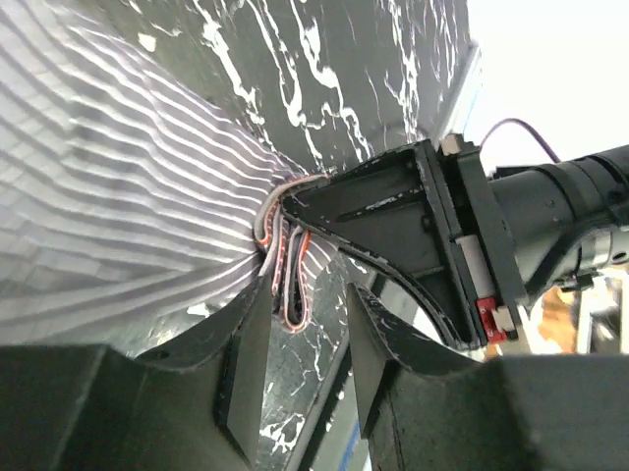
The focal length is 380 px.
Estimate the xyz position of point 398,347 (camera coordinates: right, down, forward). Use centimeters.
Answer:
(2.0, 2.6, 9.2)

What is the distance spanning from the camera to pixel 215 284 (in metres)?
0.198

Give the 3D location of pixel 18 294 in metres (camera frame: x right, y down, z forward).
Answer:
(-0.097, 0.018, 0.124)

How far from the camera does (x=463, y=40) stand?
0.542 meters

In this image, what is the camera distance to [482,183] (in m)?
0.171

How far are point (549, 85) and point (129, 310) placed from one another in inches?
28.63

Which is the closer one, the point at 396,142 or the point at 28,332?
the point at 28,332

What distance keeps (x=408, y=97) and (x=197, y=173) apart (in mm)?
284

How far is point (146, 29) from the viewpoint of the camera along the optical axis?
150mm

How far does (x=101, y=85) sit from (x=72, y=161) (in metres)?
0.030

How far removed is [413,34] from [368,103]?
128mm

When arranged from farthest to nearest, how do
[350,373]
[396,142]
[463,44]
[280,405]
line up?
[463,44] > [396,142] > [350,373] > [280,405]

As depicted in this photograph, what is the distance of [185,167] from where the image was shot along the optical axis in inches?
6.83

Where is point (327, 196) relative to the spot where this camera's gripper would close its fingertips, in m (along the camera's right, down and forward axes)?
(0.008, -0.042, 0.055)

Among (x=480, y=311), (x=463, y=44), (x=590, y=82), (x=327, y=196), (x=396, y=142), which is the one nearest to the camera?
(x=480, y=311)

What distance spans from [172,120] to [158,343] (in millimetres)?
114

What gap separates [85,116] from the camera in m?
0.135

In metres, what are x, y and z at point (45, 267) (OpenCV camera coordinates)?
(-0.093, 0.010, 0.130)

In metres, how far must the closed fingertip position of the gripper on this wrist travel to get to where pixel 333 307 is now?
0.165

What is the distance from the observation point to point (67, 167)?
5.19 inches

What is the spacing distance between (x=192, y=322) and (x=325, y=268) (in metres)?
0.198

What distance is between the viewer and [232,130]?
0.194 m

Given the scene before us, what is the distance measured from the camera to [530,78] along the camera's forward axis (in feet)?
2.104

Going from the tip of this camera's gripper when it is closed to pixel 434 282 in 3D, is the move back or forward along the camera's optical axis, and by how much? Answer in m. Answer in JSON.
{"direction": "forward", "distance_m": 0.032}

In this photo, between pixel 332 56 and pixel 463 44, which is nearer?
pixel 332 56

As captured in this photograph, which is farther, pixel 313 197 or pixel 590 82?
pixel 590 82

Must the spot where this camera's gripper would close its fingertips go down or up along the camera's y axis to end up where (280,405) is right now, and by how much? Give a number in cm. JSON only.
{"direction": "down", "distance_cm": 9.5}
